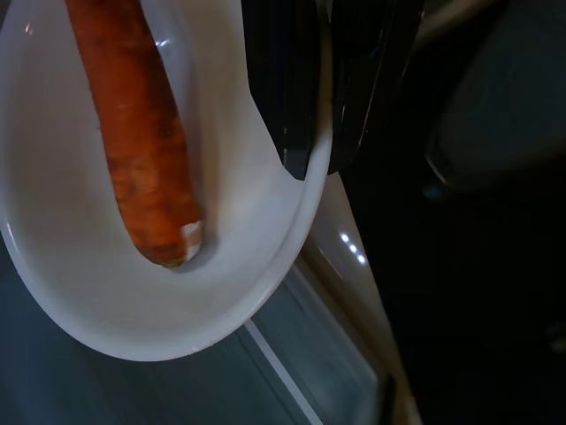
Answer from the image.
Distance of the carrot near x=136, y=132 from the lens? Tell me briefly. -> Depth: 0.125 metres.
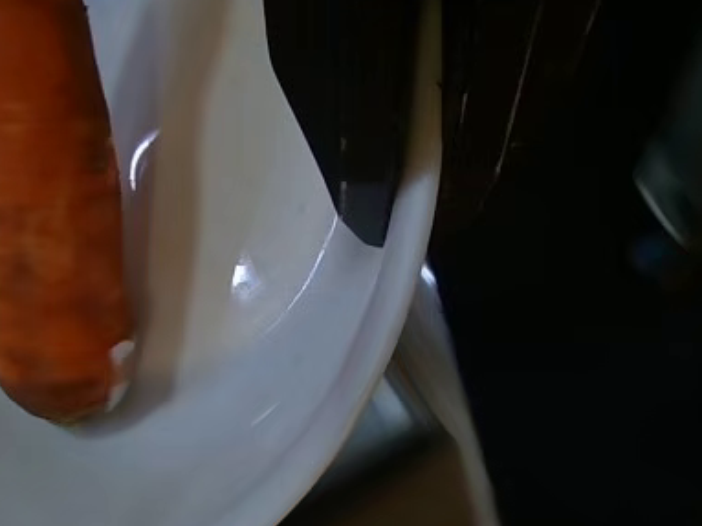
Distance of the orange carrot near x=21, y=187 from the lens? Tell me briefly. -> Depth: 0.125 metres.
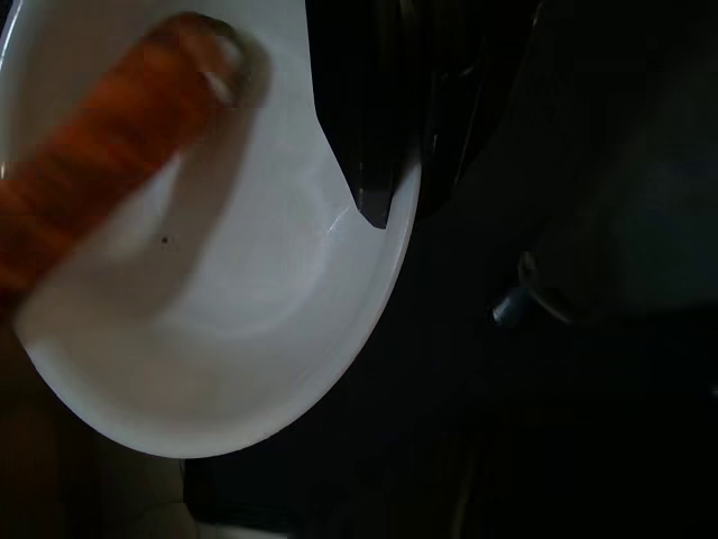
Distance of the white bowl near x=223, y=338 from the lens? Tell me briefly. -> Depth: 0.139 metres.
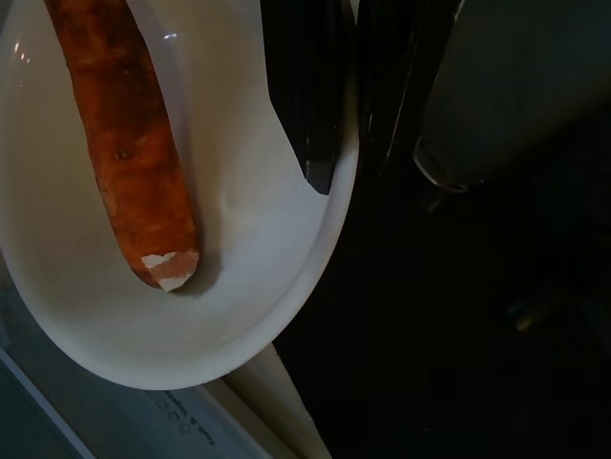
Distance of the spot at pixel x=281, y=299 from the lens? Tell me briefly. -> Depth: 0.094 metres.
